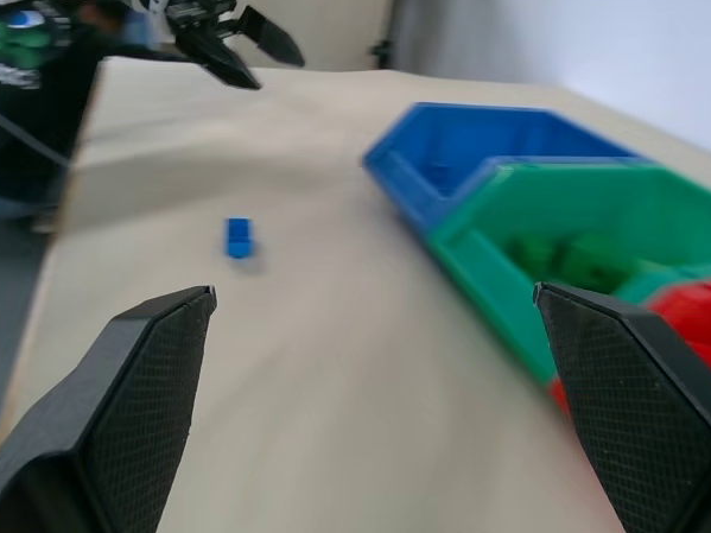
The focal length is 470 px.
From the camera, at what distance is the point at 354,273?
294 millimetres

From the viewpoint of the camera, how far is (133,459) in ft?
0.211

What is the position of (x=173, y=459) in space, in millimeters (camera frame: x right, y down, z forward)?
(-30, 32, 77)

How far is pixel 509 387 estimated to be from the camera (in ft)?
0.766

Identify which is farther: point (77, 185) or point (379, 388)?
point (77, 185)

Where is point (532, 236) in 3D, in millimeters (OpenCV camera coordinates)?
(113, -19, 299)

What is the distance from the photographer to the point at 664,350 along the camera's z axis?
68 millimetres

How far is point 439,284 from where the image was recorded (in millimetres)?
296

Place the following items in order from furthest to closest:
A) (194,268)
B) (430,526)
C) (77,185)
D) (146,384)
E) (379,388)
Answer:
(77,185) > (194,268) > (379,388) > (430,526) > (146,384)

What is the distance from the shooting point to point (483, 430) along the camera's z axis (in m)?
0.211

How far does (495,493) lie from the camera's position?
7.32 inches

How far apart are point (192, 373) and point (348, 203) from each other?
29.3 centimetres

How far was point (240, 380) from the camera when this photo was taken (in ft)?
0.703

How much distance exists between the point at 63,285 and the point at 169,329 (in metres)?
0.211

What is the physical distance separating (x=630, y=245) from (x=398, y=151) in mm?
182

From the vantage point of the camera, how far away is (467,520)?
0.575 ft

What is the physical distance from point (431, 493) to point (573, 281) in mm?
181

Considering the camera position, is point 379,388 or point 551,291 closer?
point 551,291

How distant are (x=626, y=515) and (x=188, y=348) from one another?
76mm

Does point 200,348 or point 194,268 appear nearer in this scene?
point 200,348

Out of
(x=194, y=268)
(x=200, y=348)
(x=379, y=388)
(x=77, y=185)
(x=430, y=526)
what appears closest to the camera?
(x=200, y=348)

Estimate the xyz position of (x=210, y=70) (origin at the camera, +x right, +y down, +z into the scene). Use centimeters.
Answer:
(-11.9, -16.2, 38.4)

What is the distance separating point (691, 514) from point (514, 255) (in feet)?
0.820
